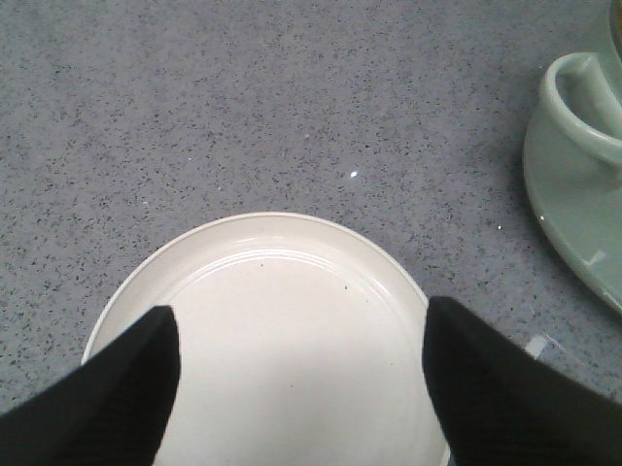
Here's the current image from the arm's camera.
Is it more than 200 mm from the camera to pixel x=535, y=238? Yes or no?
Yes.
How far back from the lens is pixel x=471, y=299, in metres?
0.309 m or so.
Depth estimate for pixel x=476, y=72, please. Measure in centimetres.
The depth is 43.1 cm.
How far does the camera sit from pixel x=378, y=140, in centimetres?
The depth is 38.4 cm.
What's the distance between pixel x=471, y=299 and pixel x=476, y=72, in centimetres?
That's roughly 22.2 cm.
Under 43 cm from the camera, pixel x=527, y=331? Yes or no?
Yes.
